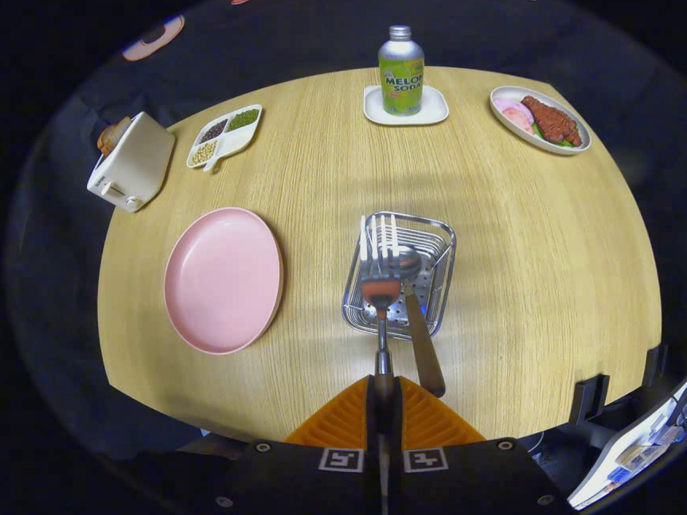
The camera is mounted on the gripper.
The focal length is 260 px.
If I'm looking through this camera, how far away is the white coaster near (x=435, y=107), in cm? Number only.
34.8
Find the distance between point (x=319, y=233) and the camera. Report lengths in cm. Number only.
32.8
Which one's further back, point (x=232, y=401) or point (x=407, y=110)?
point (x=407, y=110)
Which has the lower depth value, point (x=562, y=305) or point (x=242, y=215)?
point (x=562, y=305)
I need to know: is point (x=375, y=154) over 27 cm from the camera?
yes
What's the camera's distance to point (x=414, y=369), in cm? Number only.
25.2
